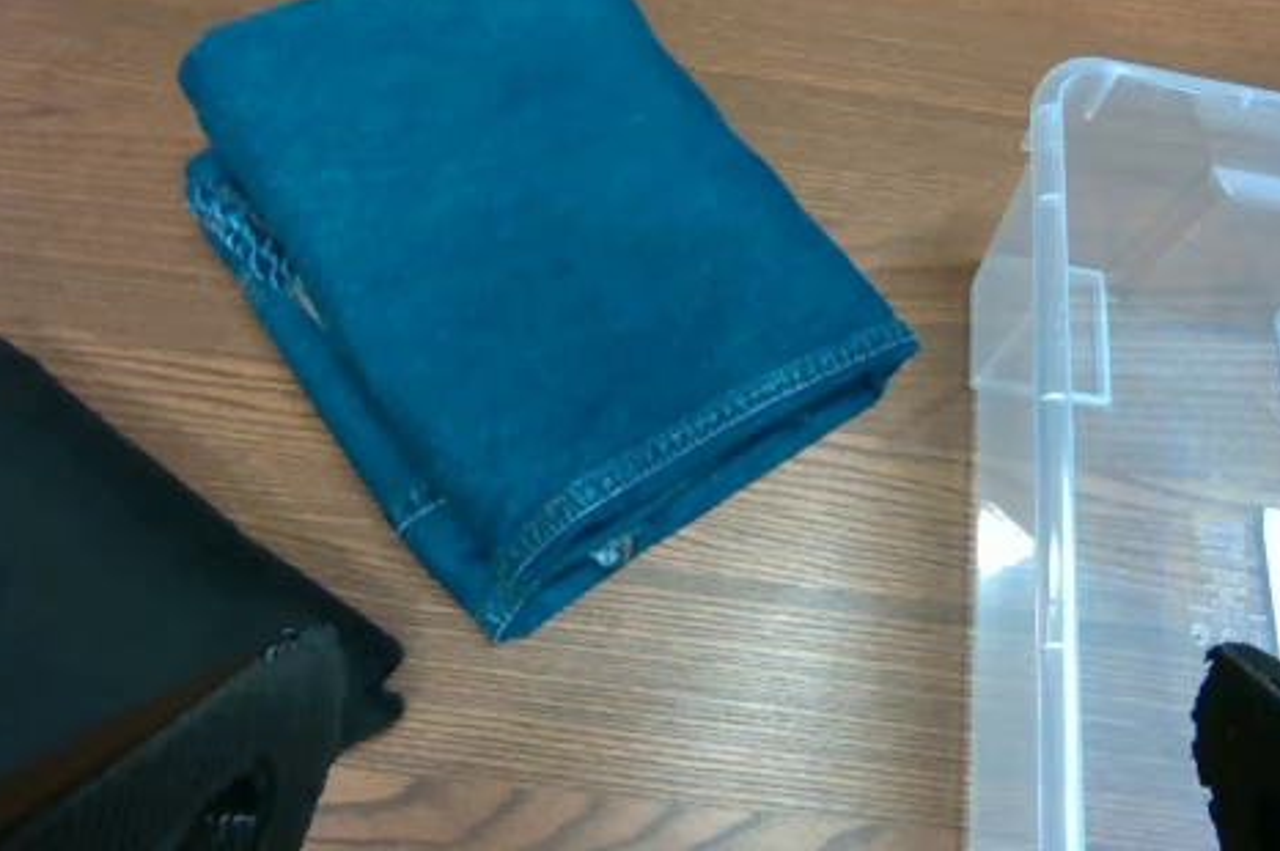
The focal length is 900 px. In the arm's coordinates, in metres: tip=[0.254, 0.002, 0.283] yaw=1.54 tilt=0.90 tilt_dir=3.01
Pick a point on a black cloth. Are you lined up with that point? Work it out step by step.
Black cloth: pixel (48, 547)
Going straight down, the gripper lands at: (661, 749)
Offset right in the picture ~ -0.227 m
Offset up in the picture ~ 0.061 m
Picture right, in the arm's axes = (cos(yaw), sin(yaw)) = (cos(1.54), sin(1.54)) = (0.031, 1.000)
Picture up, in the arm's axes = (-sin(yaw), cos(yaw)) = (-1.000, 0.031)
Move = offset right * picture right + offset up * picture up = -0.227 * (0.031, 1.000) + 0.061 * (-1.000, 0.031) = (-0.068, -0.225) m
Goal = tip + move = (0.254, 0.002) + (-0.068, -0.225) = (0.186, -0.223) m
Length of the move = sqrt((-0.068)**2 + (-0.225)**2) = 0.235 m
Lined up (within 0.02 m)? 0.235 >= 0.02, so no
